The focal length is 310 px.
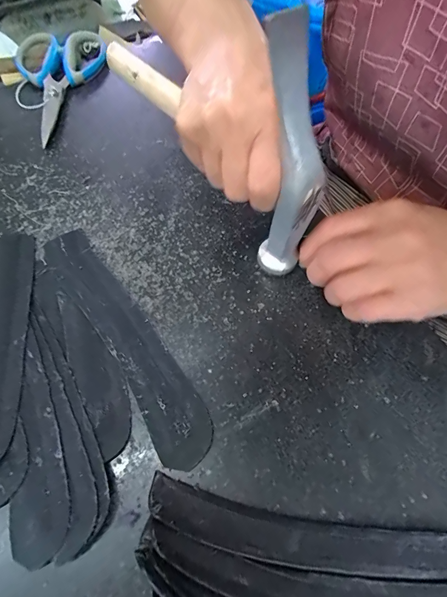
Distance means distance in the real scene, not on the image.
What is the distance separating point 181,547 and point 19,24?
0.54m

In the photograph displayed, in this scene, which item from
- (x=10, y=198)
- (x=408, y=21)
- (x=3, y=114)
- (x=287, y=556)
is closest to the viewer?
(x=287, y=556)

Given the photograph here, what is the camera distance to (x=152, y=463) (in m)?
0.18

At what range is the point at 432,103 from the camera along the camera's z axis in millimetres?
193

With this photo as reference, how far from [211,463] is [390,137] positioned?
255mm

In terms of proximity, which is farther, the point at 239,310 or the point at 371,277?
the point at 239,310

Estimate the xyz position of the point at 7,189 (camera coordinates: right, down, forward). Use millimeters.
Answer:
(-192, -97, 278)

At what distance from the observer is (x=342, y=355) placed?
0.21 meters

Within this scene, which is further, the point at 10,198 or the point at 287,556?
the point at 10,198

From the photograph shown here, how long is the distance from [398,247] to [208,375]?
13.5 centimetres

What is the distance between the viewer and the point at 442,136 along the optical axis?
19.8cm

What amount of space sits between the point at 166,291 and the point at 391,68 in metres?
0.21

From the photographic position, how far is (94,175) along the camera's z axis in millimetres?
285

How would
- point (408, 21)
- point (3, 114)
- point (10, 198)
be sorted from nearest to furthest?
point (408, 21), point (10, 198), point (3, 114)

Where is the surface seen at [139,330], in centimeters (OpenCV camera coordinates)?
(-5.8, 2.2, 21.6)

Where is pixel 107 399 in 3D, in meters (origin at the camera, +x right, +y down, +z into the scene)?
(-0.073, 0.063, 0.195)

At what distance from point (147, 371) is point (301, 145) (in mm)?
160

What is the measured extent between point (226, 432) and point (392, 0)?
271mm

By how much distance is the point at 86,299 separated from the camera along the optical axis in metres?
0.23

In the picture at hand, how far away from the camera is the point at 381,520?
16.6 cm

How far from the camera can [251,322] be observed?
0.22 meters

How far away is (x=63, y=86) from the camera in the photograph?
32.6cm

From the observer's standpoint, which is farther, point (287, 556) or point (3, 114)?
point (3, 114)
